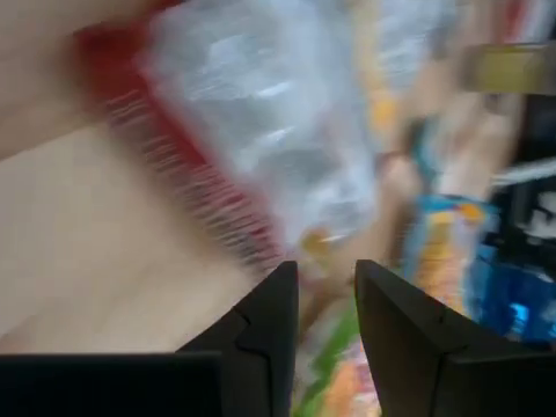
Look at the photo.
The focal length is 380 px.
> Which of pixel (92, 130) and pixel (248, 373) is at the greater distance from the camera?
pixel (92, 130)
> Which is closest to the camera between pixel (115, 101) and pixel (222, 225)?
pixel (115, 101)
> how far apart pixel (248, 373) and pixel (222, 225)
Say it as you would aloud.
eighty-eight millimetres
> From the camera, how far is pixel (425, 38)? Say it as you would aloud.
two hundred seventeen millimetres
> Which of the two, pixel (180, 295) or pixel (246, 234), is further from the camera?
pixel (180, 295)
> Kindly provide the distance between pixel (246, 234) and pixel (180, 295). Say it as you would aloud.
forty-six millimetres
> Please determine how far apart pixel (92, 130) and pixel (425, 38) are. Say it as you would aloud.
one hundred ninety-one millimetres
